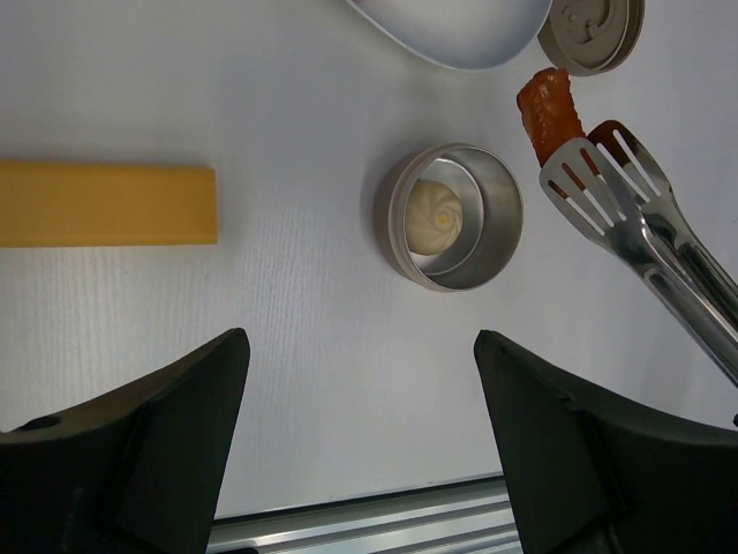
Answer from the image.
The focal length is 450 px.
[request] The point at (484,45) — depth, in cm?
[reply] Its depth is about 36.3 centimeters.
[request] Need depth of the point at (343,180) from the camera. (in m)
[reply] 0.356 meters, roughly.
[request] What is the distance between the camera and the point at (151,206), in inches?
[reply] Maybe 11.2 inches.
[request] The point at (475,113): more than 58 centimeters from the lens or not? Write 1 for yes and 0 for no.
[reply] 0
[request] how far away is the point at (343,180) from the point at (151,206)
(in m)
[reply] approx 0.141 meters
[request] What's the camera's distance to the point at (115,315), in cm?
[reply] About 30.9 centimeters from the camera.
